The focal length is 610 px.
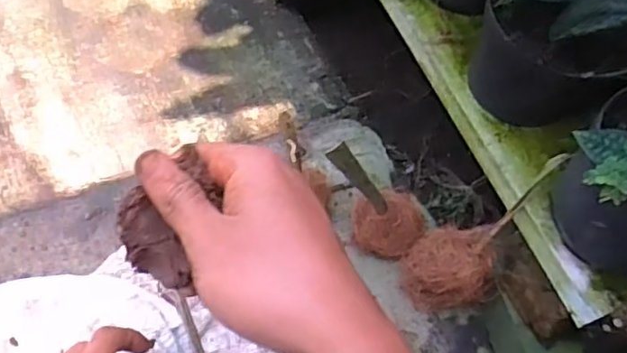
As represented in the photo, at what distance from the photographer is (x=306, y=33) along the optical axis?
100.4 cm

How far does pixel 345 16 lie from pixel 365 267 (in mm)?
510

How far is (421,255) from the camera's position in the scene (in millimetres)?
759

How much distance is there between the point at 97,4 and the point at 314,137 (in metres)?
0.427

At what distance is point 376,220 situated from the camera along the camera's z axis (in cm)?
78.5

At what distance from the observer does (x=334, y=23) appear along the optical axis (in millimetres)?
1136

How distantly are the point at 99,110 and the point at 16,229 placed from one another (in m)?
0.217

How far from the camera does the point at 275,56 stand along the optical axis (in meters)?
0.974

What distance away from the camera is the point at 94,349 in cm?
35.8

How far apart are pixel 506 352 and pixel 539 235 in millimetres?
165

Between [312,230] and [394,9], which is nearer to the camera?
[312,230]

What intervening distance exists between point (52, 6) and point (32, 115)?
0.689 feet

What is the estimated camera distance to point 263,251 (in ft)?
0.845

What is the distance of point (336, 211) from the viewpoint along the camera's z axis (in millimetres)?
867

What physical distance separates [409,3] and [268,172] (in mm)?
634

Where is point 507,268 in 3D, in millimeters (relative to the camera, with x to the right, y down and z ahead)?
(224, 108, 737)

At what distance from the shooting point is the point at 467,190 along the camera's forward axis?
3.225ft

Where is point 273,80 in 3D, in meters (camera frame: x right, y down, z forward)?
(-0.062, -0.147, 0.950)

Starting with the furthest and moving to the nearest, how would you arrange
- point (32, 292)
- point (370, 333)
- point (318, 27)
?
point (318, 27), point (32, 292), point (370, 333)

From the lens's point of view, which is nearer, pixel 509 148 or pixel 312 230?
pixel 312 230

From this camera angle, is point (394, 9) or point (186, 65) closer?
point (394, 9)

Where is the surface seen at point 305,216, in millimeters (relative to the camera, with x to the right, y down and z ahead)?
(-4, 17, 267)

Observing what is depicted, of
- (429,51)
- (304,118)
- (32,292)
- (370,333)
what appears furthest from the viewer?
(304,118)
